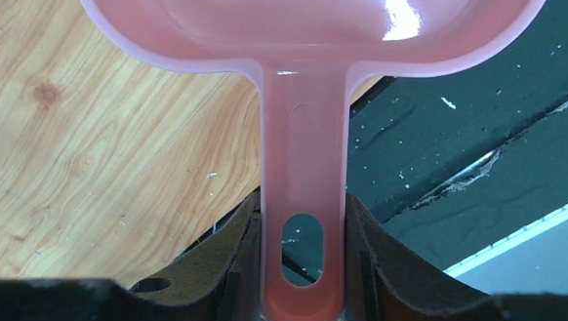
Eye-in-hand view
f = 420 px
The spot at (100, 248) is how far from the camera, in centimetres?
29.4 cm
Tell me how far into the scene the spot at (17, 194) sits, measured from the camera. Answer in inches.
10.7 in
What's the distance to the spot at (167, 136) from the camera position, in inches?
9.0 in
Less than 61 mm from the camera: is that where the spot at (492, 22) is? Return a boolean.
False
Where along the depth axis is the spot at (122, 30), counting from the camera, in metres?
0.127 m
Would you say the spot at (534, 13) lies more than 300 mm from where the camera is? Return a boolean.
False
